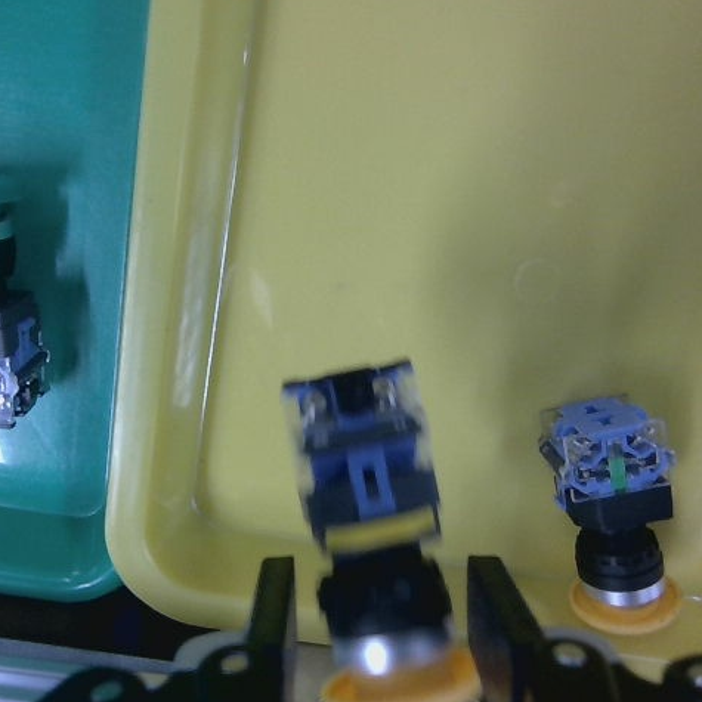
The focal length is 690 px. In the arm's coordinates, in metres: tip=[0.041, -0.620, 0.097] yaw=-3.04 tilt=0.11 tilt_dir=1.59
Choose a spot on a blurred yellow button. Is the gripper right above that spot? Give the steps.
Blurred yellow button: pixel (362, 476)
Going straight down, the gripper lands at: (380, 597)
Error right in the picture ≈ -0.003 m
Error up in the picture ≈ 0.028 m
Picture right, in the arm's axes = (cos(yaw), sin(yaw)) = (cos(-3.04), sin(-3.04)) = (-0.995, -0.101)
Picture up, in the arm's axes = (-sin(yaw), cos(yaw)) = (0.101, -0.995)
Move = error right · picture right + error up · picture up = -0.003 · (-0.995, -0.101) + 0.028 · (0.101, -0.995) = (0.006, -0.028) m
Goal = tip + move = (0.041, -0.620) + (0.006, -0.028) = (0.047, -0.648) m
Distance to move = √(0.006² + (-0.028)²) = 0.029 m
Lined up (within 0.02 m)? 0.029 ≥ 0.02, so no
